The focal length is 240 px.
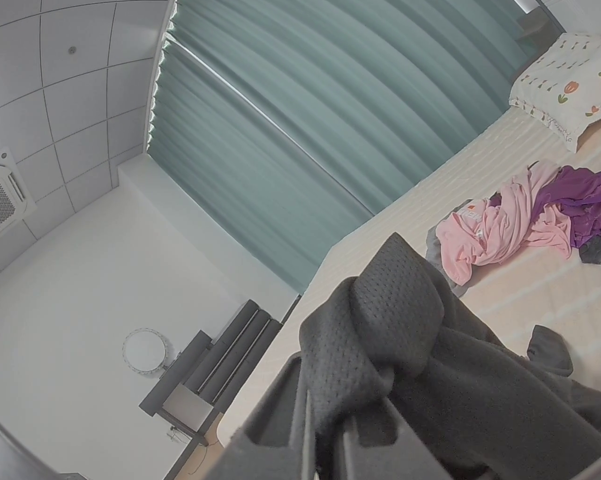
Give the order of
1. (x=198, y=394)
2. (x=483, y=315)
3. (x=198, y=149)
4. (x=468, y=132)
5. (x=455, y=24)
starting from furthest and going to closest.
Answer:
(x=198, y=149) > (x=198, y=394) > (x=468, y=132) > (x=455, y=24) > (x=483, y=315)

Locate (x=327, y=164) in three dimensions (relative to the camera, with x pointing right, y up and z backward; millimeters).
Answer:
(208, 588, -1834)

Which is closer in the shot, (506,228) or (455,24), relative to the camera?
(506,228)

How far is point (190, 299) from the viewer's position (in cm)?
270.0

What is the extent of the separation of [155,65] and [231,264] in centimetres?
239.1

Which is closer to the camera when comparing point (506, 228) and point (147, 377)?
point (506, 228)

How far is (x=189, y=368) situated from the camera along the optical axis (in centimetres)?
215.4

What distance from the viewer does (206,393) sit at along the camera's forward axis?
209.5 cm

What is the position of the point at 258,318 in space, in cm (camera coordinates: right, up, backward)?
(-50.2, -92.4, -278.1)

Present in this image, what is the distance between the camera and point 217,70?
1.733 m

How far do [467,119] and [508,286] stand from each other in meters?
1.315

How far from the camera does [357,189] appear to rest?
1.851 meters

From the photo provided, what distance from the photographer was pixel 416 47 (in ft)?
3.488

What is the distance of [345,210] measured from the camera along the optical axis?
201.4cm

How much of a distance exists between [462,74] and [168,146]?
3.019 m

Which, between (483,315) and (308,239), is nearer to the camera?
(483,315)

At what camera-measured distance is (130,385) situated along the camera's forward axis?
2015mm

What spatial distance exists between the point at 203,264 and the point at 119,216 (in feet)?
4.279

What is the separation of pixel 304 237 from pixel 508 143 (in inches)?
77.88

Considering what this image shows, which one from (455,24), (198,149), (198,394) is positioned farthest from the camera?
(198,149)

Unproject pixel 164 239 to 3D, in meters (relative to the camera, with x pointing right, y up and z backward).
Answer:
(-1.712, 0.000, -2.854)

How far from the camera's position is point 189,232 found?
2818 mm

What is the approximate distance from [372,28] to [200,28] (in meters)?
1.442
